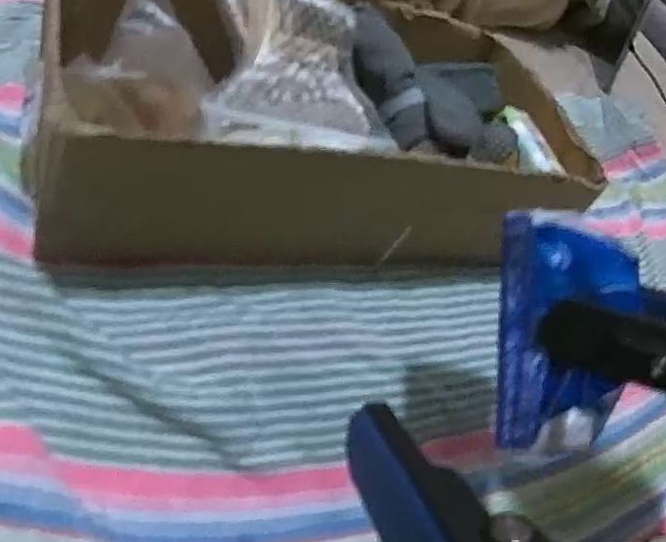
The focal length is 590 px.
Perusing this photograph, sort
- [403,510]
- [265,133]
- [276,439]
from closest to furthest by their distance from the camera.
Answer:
[403,510]
[276,439]
[265,133]

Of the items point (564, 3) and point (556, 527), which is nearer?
point (556, 527)

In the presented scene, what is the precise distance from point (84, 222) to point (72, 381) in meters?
0.05

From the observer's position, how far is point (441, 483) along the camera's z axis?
0.311ft

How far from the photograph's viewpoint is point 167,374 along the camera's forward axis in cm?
18.4

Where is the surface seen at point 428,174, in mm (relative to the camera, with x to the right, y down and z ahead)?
(35, -34, 205)

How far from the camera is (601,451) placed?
268 mm

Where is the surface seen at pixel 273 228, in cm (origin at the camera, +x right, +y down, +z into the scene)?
(-2.1, -1.5, 20.9)

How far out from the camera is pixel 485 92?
1.072 feet

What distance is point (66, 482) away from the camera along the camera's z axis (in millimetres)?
145

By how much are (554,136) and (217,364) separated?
0.22 meters

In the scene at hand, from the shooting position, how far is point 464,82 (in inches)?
12.73

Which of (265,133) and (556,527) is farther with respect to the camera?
(556,527)

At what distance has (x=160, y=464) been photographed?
0.570ft

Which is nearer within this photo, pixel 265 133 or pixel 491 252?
pixel 265 133

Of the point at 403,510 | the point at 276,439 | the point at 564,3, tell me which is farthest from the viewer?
the point at 564,3

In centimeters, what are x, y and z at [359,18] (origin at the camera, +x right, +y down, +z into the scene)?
(1.8, -11.9, 26.3)

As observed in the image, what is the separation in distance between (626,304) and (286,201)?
12.0 centimetres

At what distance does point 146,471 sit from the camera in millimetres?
170

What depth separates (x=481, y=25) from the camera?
608mm

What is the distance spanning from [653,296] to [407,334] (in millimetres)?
103

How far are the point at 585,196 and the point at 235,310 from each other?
17.3 centimetres

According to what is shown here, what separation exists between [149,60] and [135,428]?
132mm
